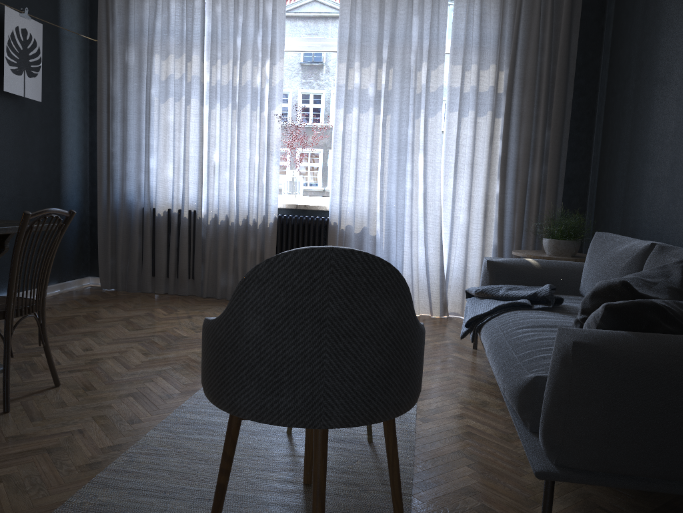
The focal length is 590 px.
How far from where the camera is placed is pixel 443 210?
472 centimetres

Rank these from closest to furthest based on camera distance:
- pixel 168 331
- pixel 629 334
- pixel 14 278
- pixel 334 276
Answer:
pixel 334 276 → pixel 629 334 → pixel 14 278 → pixel 168 331

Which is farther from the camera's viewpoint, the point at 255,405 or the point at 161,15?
the point at 161,15

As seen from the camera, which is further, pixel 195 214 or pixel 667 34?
pixel 195 214

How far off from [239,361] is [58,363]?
1.98 metres

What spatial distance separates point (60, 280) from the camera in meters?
5.00

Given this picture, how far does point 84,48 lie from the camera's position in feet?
16.8

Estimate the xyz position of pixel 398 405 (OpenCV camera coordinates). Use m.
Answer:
(0.15, 0.37, 1.55)

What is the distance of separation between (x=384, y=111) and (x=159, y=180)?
6.49ft

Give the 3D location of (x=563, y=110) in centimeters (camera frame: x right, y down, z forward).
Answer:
(168, -118, 449)

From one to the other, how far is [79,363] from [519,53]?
3.74 metres

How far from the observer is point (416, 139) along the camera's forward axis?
4626 mm

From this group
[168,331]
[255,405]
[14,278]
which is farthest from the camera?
[168,331]

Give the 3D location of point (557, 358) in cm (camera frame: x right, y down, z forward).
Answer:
(59, 25, 161)

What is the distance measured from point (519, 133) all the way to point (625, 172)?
95cm

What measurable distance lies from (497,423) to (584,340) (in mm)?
1087

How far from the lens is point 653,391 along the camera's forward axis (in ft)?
4.88

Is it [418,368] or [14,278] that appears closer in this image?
[418,368]

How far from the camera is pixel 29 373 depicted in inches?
113

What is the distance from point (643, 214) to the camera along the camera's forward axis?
350 cm

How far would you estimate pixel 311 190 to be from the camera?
17.2 feet

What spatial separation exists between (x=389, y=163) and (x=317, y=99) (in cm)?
98

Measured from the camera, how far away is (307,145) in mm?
4983
